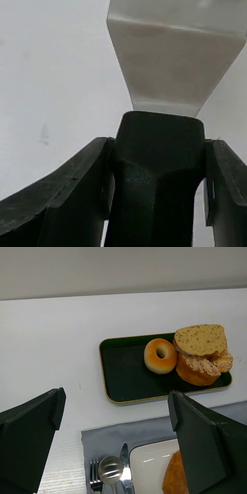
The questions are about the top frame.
Input: Give me the range from the camera to the metal spatula near x=181, y=6.
Output: 15.6 centimetres
Input: Check whether the distance from the camera to the spot at pixel x=75, y=84 exceeds 20 centimetres.
Output: Yes
Input: Of the spot at pixel x=151, y=157 and the spot at pixel x=202, y=39, which lies nearer to the camera?
Output: The spot at pixel x=151, y=157
Input: The spot at pixel x=115, y=223 is it farther from camera than the spot at pixel x=237, y=123?
Output: No
Input: The spot at pixel x=192, y=131 is how far from the camera?
Output: 13.5 centimetres
Input: Distance between the metal spatula near x=181, y=6 and the spot at pixel x=202, y=39 please
Output: 1.5 centimetres
Input: Estimate the distance between the camera and the spot at pixel x=134, y=229.
Output: 11.9 centimetres
